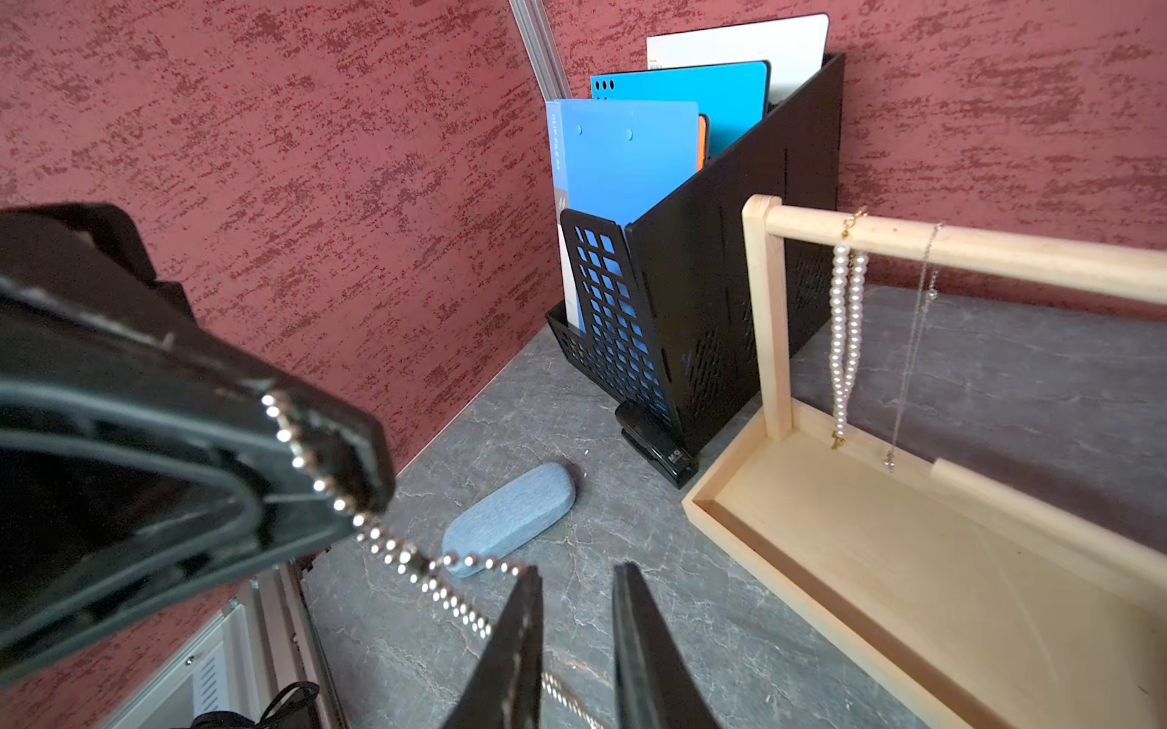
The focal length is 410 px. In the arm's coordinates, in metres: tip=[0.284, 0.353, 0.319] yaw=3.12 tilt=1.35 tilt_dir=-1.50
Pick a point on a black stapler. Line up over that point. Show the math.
Black stapler: pixel (656, 444)
Spot straight below the gripper: below the image
Offset right in the image ≈ -0.015 m
Offset up in the image ≈ 0.235 m
Image right, in the arm's axes = (cos(yaw), sin(yaw)) = (cos(3.12), sin(3.12)) = (-1.000, 0.022)
Image up, in the arm's axes = (-sin(yaw), cos(yaw)) = (-0.022, -1.000)
Move = offset right · image right + offset up · image up = -0.015 · (-1.000, 0.022) + 0.235 · (-0.022, -1.000) = (0.010, -0.235) m
New position = tip + move = (0.284, 0.353) + (0.010, -0.235) = (0.294, 0.118) m
Distance to move = √(0.010² + (-0.235)²) = 0.235 m
Already lined up (within 0.02 m)? 0.235 ≥ 0.02, so no
